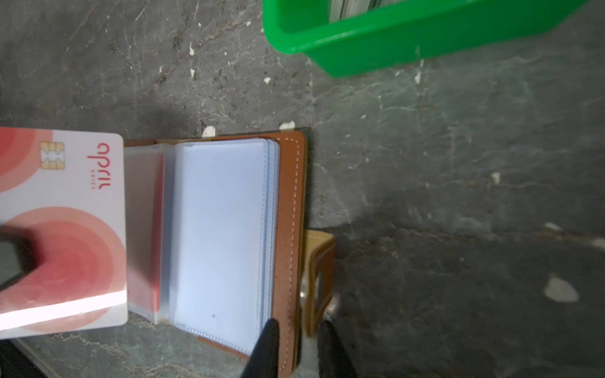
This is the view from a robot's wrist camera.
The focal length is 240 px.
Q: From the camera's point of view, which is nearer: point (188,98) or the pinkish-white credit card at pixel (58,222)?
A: I'd say the pinkish-white credit card at pixel (58,222).
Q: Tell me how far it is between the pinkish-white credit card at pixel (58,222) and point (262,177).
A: Roughly 9.2 cm in a straight line.
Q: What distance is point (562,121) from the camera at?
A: It's roughly 7.6 cm from the lens.
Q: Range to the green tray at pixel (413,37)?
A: The depth is 7.7 cm.
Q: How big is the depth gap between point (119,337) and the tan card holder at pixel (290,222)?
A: My estimate is 5.7 cm.
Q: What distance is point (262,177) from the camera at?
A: 10.9 cm or so.
